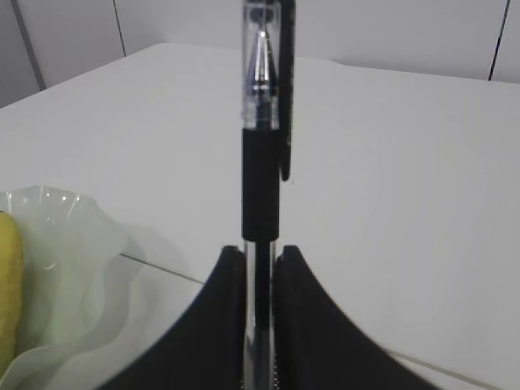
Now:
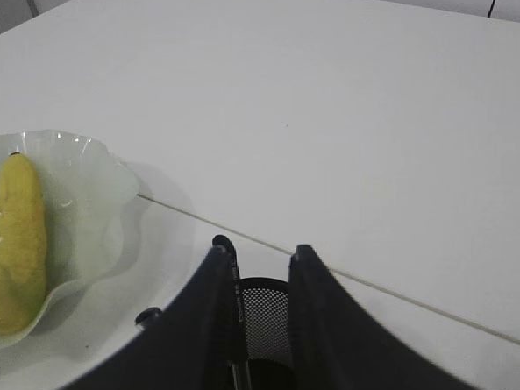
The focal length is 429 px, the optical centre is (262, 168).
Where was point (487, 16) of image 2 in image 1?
[488, 79]
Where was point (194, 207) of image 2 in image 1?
[190, 268]
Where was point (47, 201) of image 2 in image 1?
[28, 264]
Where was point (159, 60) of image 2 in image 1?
[160, 127]
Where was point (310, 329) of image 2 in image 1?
on the gripper
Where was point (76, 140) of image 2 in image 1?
[64, 199]
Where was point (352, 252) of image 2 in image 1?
[370, 315]
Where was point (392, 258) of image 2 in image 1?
[418, 321]
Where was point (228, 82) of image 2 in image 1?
[230, 144]
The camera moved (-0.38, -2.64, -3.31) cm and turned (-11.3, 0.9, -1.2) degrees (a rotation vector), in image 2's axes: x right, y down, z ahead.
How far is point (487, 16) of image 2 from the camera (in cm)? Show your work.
In image 1: (488, 79)
Lens distortion: small
Without the rotation = (488, 79) rotated by (11.3, -0.9, 1.2) degrees = (496, -8)
Disparity in y = -8 − 16 = -24 px
Pixels from centre = -8 − 168 = -176 px
Depth = (focal length × move down − pixels from centre × move ahead) ÷ disparity = (429 × (-2.64) − (-176) × (-3.31)) ÷ (-24) = (-1132.56 − 582.56) ÷ (-24) = -1715.12 ÷ (-24) = 71.5 cm
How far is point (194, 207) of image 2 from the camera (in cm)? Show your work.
In image 1: (190, 268)
Lens distortion: small
Without the rotation = (190, 268) rotated by (11.3, -0.9, 1.2) degrees = (184, 180)
Disparity in y = 180 − 207 = -27 px
Pixels from centre = 180 − 168 = 12 px
Depth = (focal length × move down − pixels from centre × move ahead) ÷ disparity = (429 × (-2.64) − 12 × (-3.31)) ÷ (-27) = (-1132.56 − (-39.72)) ÷ (-27) = -1092.84 ÷ (-27) = 40.5 cm
